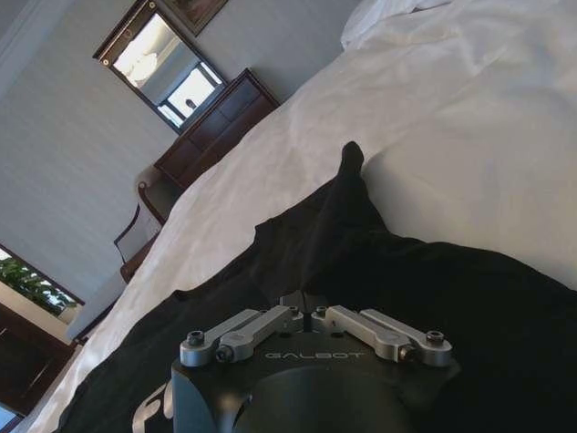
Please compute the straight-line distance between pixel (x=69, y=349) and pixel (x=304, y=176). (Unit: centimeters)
Approximately 510.5 cm

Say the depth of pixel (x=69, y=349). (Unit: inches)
Approximately 174.5 in

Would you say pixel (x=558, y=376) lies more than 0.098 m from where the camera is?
Yes

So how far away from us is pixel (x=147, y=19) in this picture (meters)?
Approximately 3.057 m

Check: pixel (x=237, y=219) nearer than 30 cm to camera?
No

